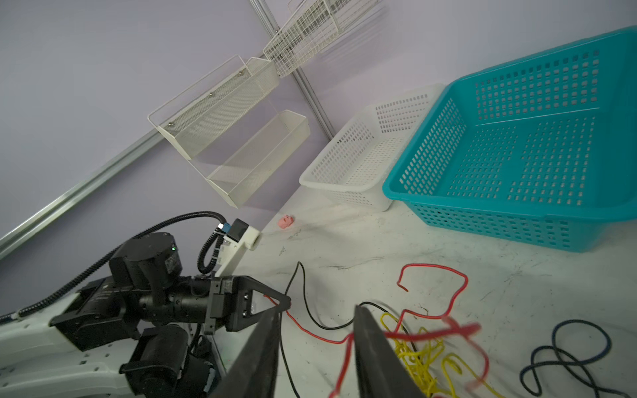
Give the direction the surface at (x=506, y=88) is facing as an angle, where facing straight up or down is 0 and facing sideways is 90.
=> 77°
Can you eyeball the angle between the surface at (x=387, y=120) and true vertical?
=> 15°
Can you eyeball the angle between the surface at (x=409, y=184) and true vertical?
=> 13°
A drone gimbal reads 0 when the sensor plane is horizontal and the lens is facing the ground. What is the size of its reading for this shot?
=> 61°
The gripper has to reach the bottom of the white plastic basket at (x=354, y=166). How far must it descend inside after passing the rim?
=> 3.8 inches
